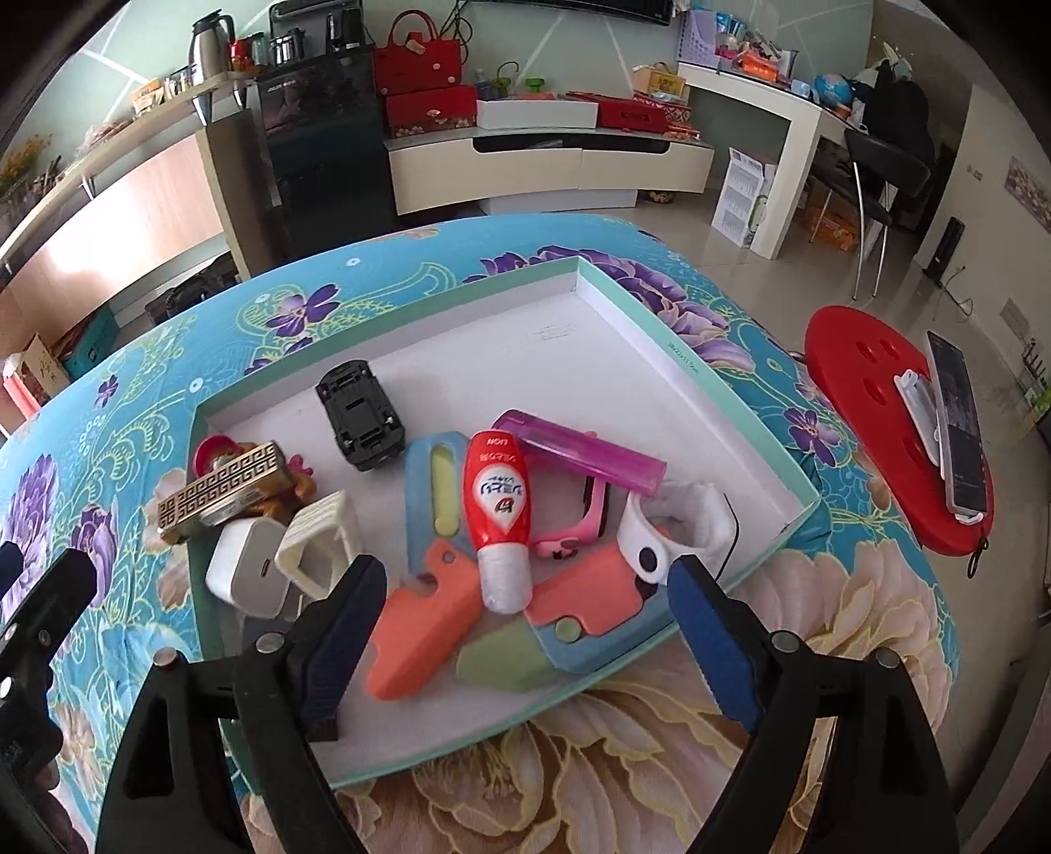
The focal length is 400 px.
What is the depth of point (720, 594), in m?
0.086
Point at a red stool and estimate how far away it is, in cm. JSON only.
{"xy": [855, 357], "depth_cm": 28.5}
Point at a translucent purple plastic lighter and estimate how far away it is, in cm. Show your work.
Position in the image: (589, 454)
Opposite edges: (494, 422), (662, 481)
Apparent size = √((662 − 494)² + (481 − 422)²) = 178 px
Real size ≈ 8.0 cm
Depth = focal length × real size ÷ apparent size = 400 × 8.0 ÷ 178 = 18.0 cm
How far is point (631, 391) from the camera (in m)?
0.237
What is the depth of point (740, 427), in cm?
20.1
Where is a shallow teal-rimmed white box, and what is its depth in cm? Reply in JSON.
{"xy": [527, 295], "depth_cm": 27.7}
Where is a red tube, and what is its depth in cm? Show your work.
Position in the image: (494, 466)
Opposite edges: (467, 525), (529, 518)
Apparent size = √((529 − 467)² + (525 − 518)²) = 62 px
Real size ≈ 2.4 cm
Depth = focal length × real size ÷ apparent size = 400 × 2.4 ÷ 62 = 15.5 cm
